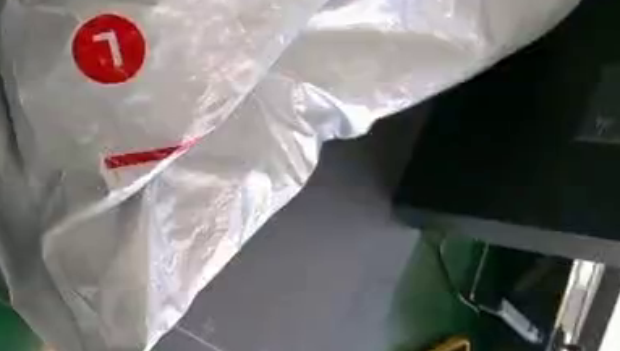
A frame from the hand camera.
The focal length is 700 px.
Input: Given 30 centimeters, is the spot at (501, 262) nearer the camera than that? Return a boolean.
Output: False
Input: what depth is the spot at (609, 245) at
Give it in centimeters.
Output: About 35.9 centimeters
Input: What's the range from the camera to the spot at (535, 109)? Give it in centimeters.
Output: About 40.8 centimeters
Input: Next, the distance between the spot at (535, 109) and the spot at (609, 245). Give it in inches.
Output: About 3.4 inches
